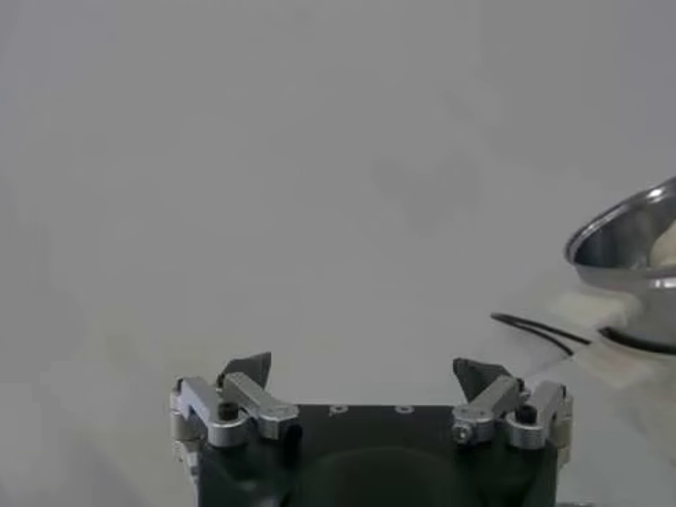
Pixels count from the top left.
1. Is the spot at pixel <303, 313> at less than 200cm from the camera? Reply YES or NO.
YES.
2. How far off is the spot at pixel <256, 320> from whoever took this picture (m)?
0.653m.
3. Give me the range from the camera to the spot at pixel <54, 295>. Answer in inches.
24.7in.
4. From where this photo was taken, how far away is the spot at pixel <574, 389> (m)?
0.616m.
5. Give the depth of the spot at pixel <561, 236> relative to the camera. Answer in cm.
68.1cm.
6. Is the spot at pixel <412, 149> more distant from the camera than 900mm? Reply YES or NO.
NO.
